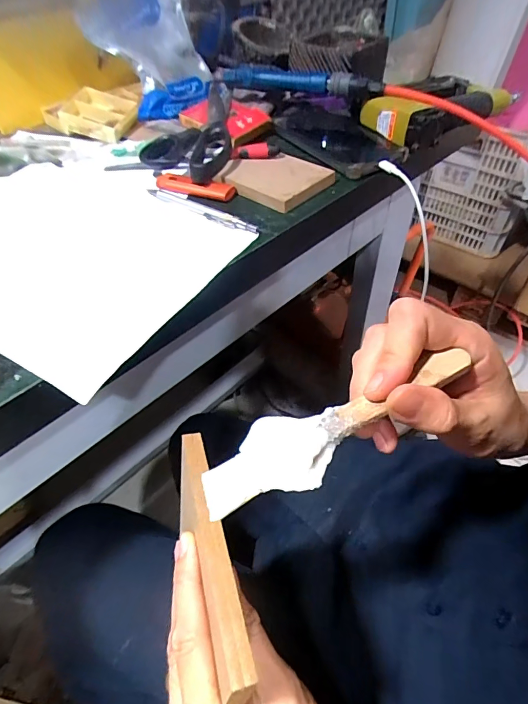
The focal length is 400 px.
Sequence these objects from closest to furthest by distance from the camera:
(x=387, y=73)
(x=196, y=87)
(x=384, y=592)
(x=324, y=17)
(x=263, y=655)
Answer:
1. (x=263, y=655)
2. (x=384, y=592)
3. (x=196, y=87)
4. (x=324, y=17)
5. (x=387, y=73)

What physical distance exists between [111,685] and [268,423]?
36.1 cm

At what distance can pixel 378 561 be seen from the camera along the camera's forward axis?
1.140 ft

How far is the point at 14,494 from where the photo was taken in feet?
1.060

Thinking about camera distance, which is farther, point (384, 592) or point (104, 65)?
point (104, 65)

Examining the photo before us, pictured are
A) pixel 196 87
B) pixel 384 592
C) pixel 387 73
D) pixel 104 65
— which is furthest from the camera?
pixel 387 73

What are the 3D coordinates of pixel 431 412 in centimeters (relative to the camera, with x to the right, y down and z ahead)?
(7.5, 2.7, 17.6)

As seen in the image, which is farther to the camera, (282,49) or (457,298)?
(457,298)

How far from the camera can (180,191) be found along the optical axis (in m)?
0.397

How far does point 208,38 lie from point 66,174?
0.992 ft

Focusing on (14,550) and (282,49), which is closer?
(282,49)

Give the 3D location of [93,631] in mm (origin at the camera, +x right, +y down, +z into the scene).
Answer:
(-154, 253, 359)

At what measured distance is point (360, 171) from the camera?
409mm

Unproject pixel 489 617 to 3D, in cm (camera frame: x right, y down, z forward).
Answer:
(15.0, 17.7, 26.4)

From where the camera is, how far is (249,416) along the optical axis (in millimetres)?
1117

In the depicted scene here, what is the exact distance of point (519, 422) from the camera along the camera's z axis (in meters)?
0.214

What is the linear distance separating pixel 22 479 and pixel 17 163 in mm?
345

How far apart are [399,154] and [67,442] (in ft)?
1.428

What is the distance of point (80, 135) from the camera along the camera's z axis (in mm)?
492

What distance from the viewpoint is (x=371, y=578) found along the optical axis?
1.118 ft

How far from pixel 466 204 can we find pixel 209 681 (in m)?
1.409

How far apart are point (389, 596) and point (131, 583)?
22.9 cm

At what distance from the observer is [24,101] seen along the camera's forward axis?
536mm
